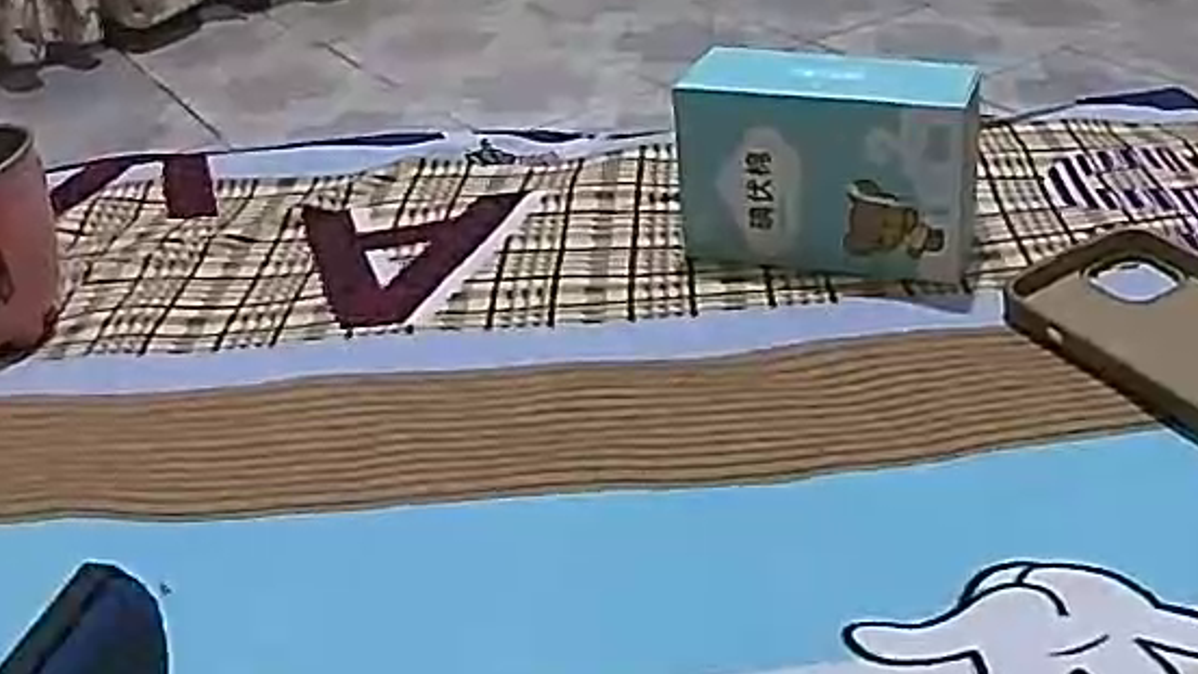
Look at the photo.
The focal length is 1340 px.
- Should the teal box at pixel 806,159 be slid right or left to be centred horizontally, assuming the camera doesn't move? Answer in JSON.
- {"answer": "left"}
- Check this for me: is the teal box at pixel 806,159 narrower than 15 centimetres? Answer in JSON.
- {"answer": true}
